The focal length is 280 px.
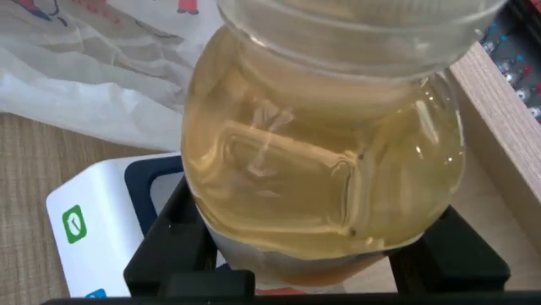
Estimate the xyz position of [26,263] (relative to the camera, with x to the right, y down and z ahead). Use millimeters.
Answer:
(-127, 59, 141)

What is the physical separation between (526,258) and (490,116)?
12.2 cm

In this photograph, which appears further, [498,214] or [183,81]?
[183,81]

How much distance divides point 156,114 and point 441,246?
0.158 m

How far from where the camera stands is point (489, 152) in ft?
0.738

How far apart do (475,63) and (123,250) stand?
0.912 feet

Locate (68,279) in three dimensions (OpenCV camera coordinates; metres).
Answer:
(-0.108, 0.068, 0.144)

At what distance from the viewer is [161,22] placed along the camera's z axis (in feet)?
1.034

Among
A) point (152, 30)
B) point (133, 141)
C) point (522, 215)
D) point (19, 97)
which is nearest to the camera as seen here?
point (19, 97)

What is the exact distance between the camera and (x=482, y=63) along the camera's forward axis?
0.213 m

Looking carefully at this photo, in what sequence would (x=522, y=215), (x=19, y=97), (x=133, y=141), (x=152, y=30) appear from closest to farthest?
(x=19, y=97) < (x=133, y=141) < (x=522, y=215) < (x=152, y=30)

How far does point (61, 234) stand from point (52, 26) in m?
0.175

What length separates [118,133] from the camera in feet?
0.514

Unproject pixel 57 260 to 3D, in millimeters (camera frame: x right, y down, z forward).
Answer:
(-119, 62, 152)

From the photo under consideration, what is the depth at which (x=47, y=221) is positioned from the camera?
0.514 feet

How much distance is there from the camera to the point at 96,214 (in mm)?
139

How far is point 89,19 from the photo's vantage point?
252 millimetres

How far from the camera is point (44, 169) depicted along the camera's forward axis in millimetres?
168

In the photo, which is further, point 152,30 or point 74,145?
point 152,30

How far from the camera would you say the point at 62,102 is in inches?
5.06

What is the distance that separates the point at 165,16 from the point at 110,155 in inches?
7.64

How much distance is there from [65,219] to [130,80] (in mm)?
152

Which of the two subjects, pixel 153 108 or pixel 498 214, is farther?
pixel 498 214
